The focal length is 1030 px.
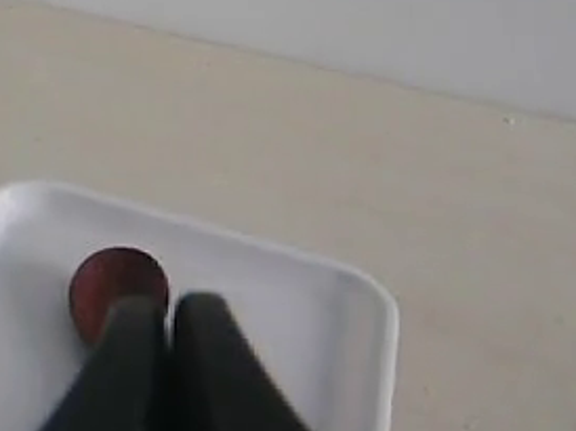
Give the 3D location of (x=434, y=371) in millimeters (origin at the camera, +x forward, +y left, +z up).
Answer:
(455, -60, -64)

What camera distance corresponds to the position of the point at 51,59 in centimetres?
61.3

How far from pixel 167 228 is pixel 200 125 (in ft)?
0.371

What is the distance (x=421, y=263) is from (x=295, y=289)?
0.071 metres

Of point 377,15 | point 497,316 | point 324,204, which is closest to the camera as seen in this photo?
point 497,316

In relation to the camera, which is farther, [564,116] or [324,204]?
[564,116]

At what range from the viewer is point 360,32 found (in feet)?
2.168

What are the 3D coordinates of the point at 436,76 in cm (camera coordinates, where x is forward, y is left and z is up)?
(67.4, -9.5, 8.9)

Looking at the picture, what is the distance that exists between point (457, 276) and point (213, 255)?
0.389ft

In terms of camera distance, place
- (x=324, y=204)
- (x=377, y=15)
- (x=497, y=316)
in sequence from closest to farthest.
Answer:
(x=497, y=316) → (x=324, y=204) → (x=377, y=15)

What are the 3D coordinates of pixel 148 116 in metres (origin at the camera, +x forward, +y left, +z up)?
(0.580, 0.079, 0.055)

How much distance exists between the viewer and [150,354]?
0.329 feet

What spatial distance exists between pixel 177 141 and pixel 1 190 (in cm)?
11.9

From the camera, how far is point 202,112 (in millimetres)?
598

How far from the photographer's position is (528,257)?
54.1 cm

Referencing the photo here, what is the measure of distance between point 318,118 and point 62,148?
161 mm

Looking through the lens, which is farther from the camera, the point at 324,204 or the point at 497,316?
the point at 324,204

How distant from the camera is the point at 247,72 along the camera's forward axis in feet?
2.129

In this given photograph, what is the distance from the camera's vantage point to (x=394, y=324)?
45.9 centimetres

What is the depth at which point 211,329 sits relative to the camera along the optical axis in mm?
108

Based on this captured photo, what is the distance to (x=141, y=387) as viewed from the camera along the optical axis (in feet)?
0.309

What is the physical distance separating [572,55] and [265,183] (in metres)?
0.231
